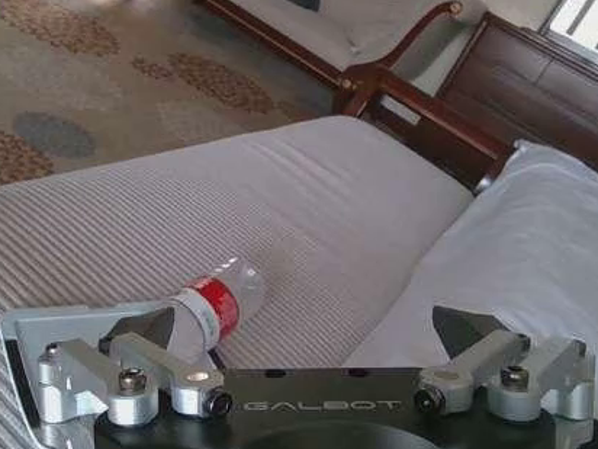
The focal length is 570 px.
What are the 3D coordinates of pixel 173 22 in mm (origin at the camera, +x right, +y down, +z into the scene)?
(-724, -1164, 3216)

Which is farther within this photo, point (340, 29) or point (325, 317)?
point (340, 29)

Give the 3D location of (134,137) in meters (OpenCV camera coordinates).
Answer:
(-0.542, -0.286, 1.854)

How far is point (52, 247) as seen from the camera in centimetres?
58.9

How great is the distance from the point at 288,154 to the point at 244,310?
583 mm

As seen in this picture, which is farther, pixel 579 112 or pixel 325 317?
pixel 579 112

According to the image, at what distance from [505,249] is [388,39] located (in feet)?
7.556

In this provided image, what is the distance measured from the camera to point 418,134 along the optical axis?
3.095 m

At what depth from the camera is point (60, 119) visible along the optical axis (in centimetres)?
171.5

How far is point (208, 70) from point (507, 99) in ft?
4.970

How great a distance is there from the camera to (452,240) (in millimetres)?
977

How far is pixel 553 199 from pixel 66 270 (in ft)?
2.912

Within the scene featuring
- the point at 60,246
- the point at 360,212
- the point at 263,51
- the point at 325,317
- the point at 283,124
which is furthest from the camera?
the point at 263,51

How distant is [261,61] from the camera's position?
11.117 ft

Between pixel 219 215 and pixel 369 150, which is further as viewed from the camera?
pixel 369 150

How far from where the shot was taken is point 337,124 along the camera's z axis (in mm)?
1483

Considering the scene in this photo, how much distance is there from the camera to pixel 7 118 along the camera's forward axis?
157.9 centimetres

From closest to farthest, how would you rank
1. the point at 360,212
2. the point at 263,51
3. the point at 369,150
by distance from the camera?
the point at 360,212 < the point at 369,150 < the point at 263,51

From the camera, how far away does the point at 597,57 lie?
10.102ft

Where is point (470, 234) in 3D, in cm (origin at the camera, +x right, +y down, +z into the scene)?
(28.1, 1.6, 95.6)

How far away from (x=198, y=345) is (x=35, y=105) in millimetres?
1483

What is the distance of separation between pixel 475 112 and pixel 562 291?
2.496 m

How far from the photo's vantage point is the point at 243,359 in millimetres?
591
